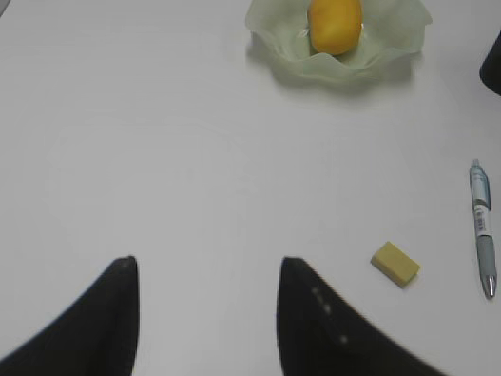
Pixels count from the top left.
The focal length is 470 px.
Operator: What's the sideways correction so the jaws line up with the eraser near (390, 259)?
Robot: 0.153 metres right
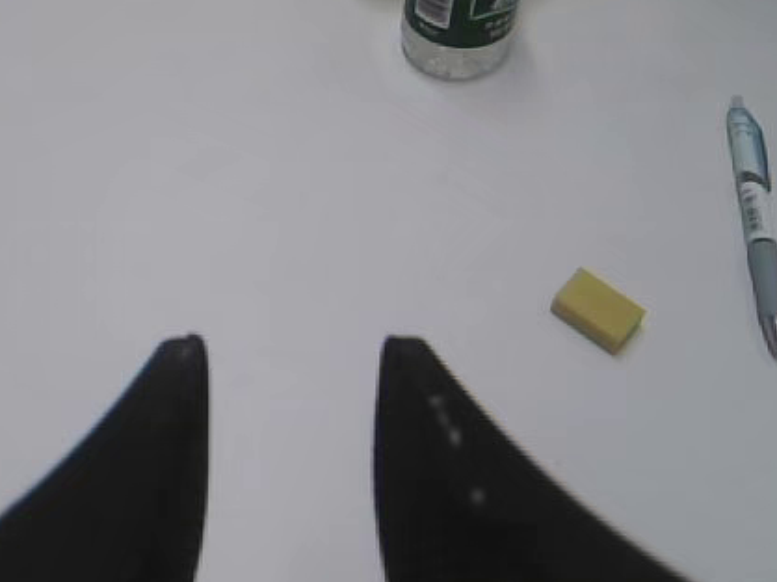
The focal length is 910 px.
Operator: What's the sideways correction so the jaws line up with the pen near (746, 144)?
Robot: 0.226 metres right
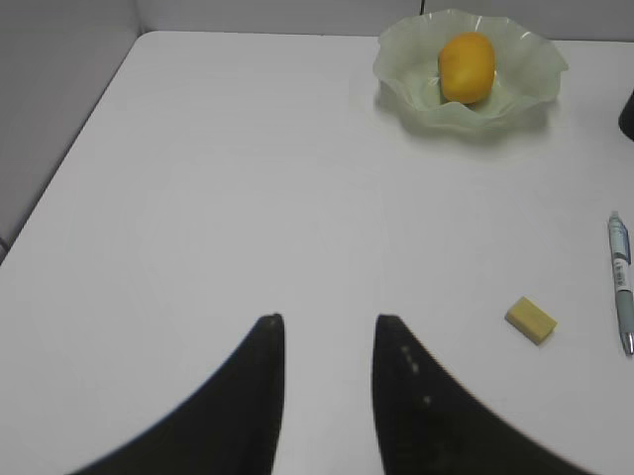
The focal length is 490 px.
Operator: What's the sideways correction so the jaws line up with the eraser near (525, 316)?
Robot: 0.158 metres right
